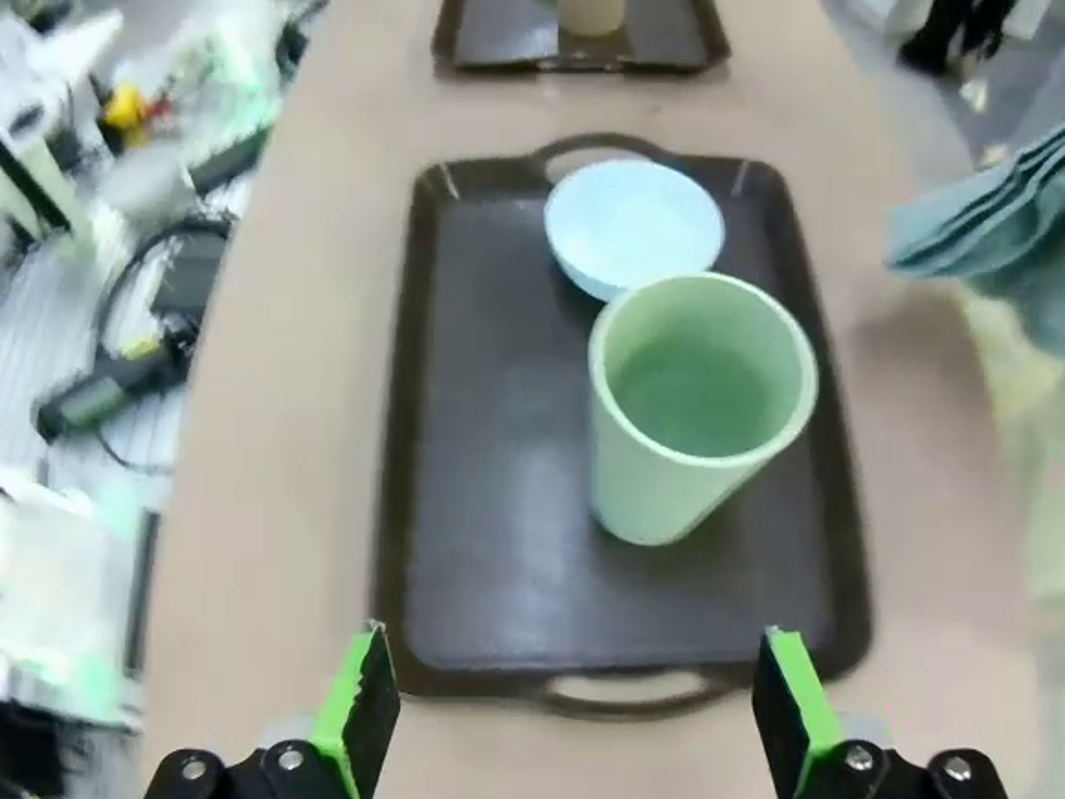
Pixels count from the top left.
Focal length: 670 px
Query: To find the pale green cup in a copy of this photo flipped top-to-bottom, should you look on the right or left?
Result: Right
Query: Which half of the photo, right or left, would you crop off to get rid of the pale green cup?
Result: Right
